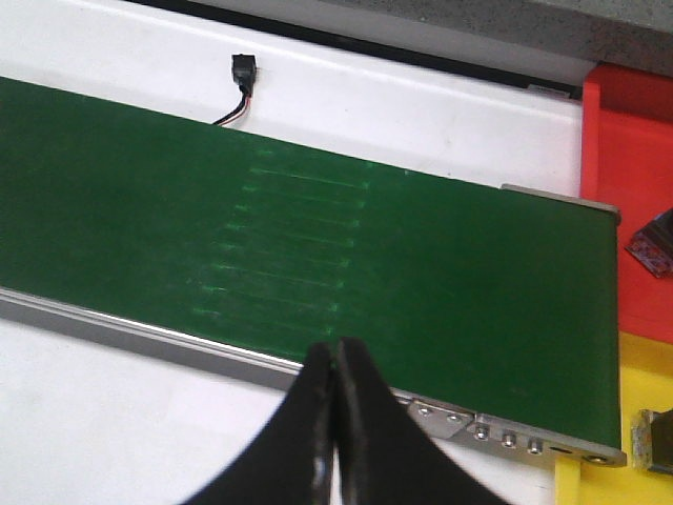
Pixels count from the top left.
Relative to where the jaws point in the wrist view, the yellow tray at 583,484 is 7.2 in down.
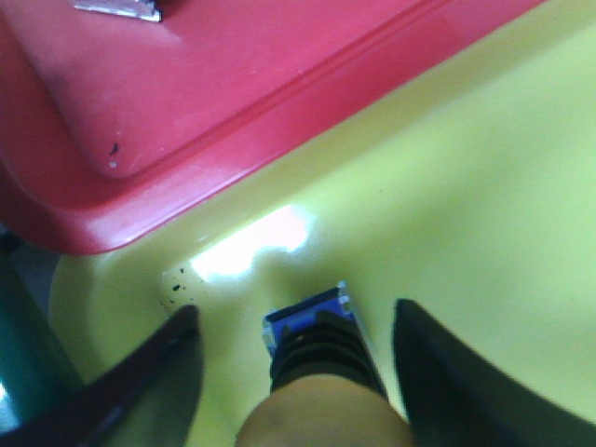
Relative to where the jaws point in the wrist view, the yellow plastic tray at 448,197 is 0.7 in up.
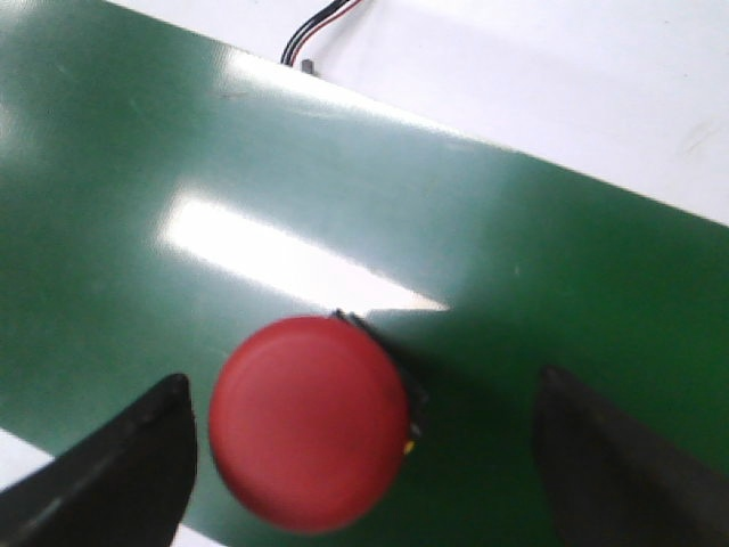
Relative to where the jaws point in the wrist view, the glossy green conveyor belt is 1.9 in up.
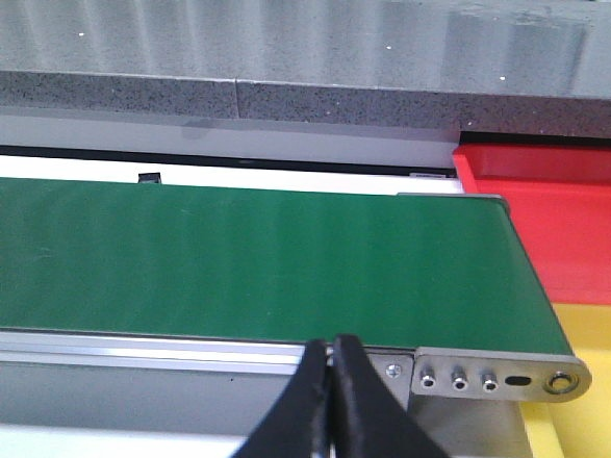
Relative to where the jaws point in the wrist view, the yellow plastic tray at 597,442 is 5.1 in down.
